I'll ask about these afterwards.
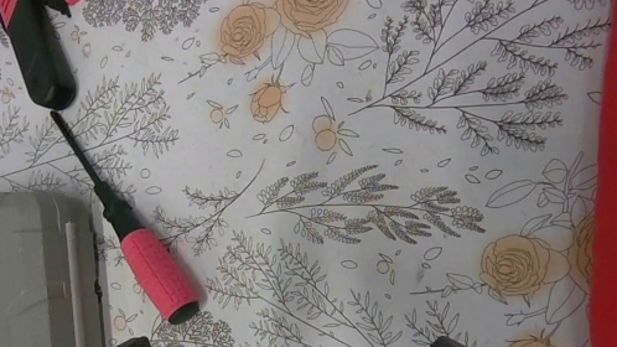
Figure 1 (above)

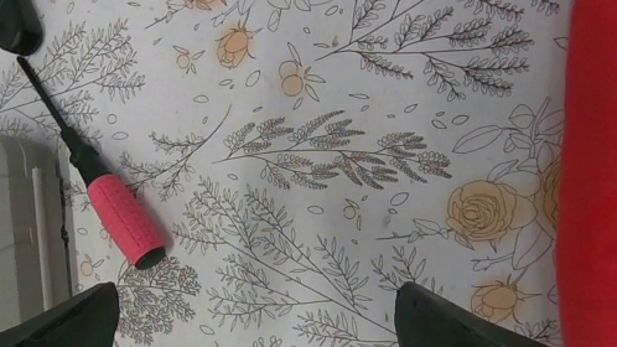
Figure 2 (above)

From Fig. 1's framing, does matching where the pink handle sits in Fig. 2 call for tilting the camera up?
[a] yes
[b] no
b
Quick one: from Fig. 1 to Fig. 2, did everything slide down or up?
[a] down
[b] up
b
